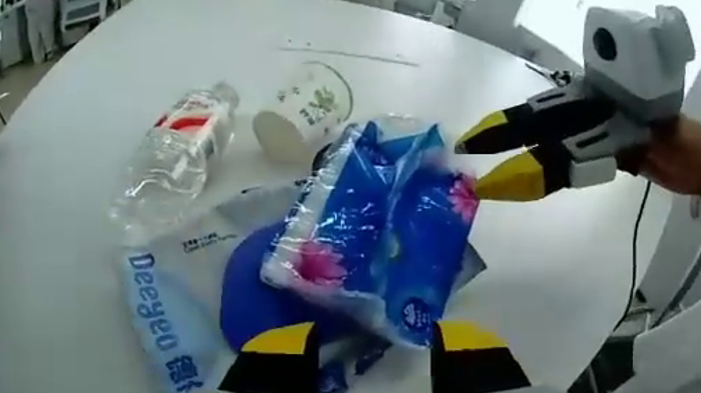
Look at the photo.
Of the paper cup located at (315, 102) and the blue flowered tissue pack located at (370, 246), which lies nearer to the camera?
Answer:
The blue flowered tissue pack is closest.
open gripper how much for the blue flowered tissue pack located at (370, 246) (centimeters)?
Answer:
I'd say 11.1 centimeters.
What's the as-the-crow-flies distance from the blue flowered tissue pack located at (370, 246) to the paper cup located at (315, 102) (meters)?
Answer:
About 0.137 meters, straight-line.
